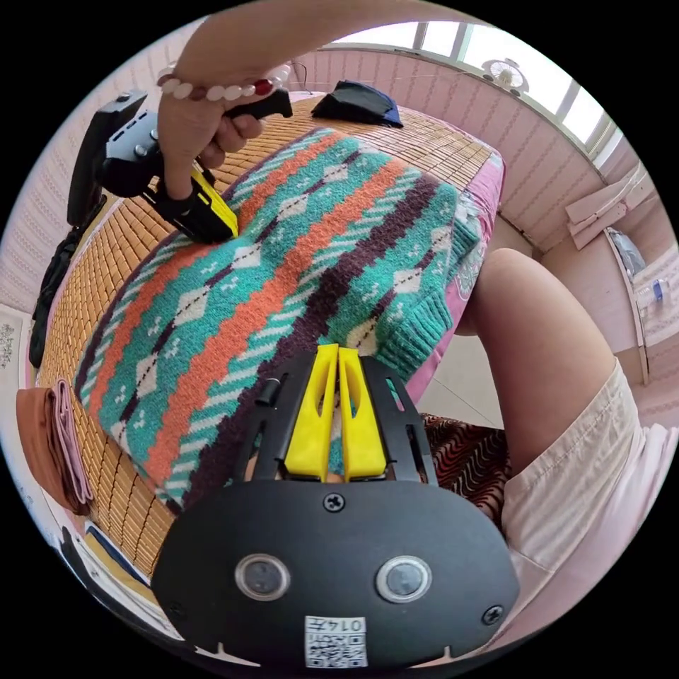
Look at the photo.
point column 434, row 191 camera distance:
19.6 cm
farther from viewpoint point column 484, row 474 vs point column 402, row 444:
point column 484, row 474
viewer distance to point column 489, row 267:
25.5 cm
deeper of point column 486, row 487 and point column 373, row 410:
point column 486, row 487
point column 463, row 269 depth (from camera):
23.7 cm
